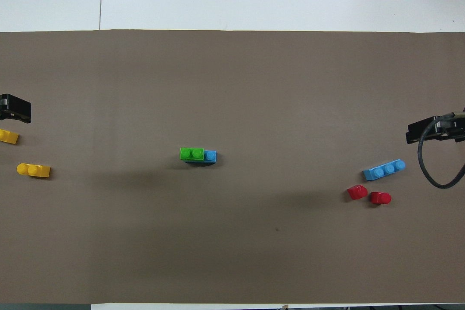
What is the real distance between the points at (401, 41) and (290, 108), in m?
0.395
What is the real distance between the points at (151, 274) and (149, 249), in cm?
6.5
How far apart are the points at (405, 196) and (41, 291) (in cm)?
105.2
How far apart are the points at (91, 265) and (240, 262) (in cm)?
41.2
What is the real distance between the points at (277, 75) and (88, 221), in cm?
69.1
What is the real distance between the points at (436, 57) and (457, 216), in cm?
47.1
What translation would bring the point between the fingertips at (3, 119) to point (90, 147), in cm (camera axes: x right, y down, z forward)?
4.1, 4.7, 28.2
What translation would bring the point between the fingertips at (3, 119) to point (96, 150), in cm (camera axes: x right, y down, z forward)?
5.7, 5.6, 28.3
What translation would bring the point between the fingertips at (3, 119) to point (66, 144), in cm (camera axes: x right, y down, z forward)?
-3.2, 3.7, 29.1
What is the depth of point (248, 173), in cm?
85.0
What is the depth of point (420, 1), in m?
0.913
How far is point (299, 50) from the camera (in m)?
0.890
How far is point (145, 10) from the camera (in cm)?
91.0
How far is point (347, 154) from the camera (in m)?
0.857
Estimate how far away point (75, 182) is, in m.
0.846
